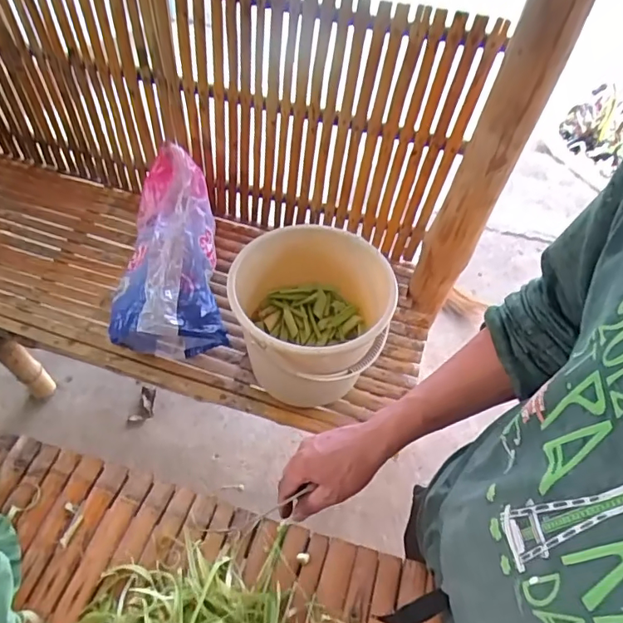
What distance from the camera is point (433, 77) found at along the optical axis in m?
1.005

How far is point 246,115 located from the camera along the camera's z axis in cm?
120.8

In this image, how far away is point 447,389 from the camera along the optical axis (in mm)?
510

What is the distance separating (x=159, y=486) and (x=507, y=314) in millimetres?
464

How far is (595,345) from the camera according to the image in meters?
0.271

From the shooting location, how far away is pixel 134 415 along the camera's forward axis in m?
1.479

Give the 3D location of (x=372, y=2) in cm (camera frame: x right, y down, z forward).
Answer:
(11.8, -59.9, 96.5)

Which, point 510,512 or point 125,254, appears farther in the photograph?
point 125,254

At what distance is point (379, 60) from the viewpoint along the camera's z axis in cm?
102.2

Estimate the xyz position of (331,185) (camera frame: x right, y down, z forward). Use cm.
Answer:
(5.0, -32.0, 126.6)

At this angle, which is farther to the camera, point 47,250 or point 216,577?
point 47,250

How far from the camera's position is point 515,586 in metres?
0.322

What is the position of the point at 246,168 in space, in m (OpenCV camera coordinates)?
(-0.174, -0.383, 1.334)

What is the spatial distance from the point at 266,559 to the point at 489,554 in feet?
1.062

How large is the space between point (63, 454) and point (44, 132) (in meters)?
1.109

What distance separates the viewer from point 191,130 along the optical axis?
1272mm

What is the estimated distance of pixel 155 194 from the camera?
1239mm

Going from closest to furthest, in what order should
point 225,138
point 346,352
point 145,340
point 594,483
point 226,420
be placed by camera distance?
1. point 594,483
2. point 346,352
3. point 145,340
4. point 225,138
5. point 226,420

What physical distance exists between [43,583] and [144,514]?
0.405 ft

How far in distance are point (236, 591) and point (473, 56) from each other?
98.1 cm

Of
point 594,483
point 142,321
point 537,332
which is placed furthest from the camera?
point 142,321

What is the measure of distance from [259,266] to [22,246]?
72.7 cm

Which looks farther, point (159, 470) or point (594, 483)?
point (159, 470)
